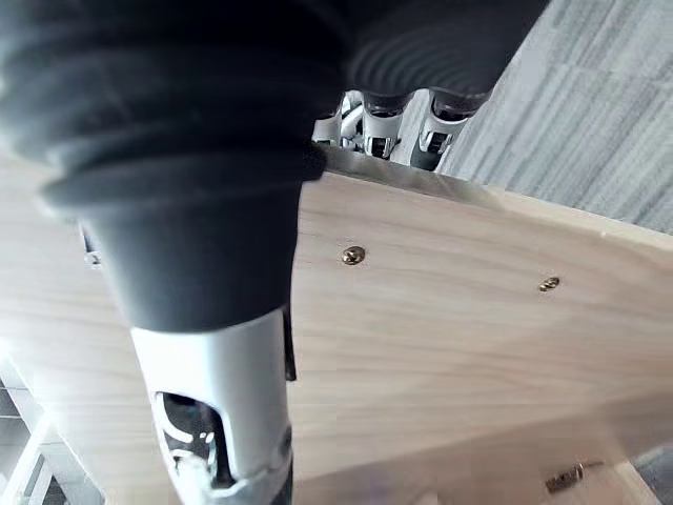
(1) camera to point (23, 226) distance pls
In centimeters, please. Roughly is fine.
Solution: approx. 11 cm
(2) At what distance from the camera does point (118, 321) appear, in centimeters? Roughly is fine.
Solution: approx. 15 cm
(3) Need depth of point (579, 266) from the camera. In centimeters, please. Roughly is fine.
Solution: approx. 16 cm
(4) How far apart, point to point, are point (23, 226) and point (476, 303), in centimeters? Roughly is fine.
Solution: approx. 20 cm
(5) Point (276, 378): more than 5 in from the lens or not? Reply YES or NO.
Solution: NO
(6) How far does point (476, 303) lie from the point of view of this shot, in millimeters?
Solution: approx. 167 mm
